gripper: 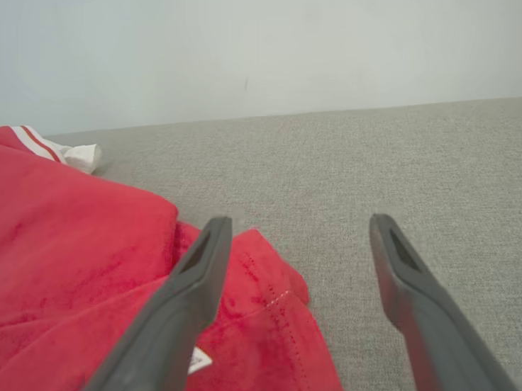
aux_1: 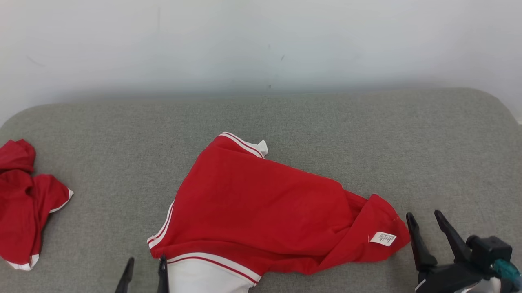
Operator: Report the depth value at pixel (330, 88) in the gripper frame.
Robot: 555 mm
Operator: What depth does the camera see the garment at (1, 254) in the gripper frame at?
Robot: 239 mm
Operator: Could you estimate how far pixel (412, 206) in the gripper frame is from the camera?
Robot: 226 mm
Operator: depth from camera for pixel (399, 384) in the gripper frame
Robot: 140 mm
